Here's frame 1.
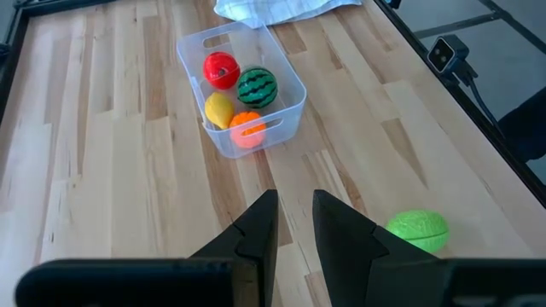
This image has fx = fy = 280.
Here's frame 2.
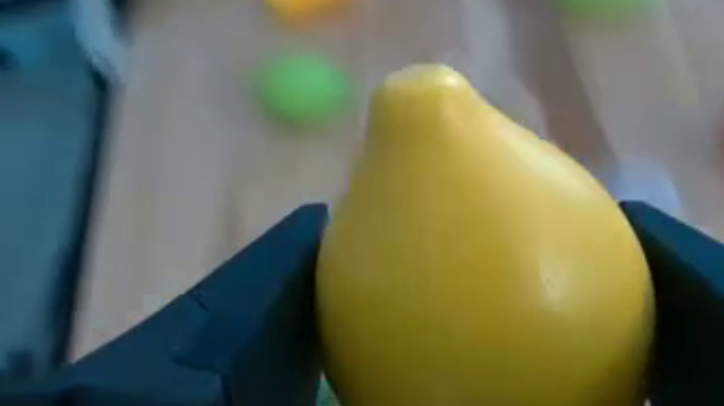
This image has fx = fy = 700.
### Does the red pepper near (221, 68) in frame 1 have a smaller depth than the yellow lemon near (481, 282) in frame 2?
no

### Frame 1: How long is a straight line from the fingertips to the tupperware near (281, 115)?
10.0 in

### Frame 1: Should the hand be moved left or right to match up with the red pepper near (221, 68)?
left

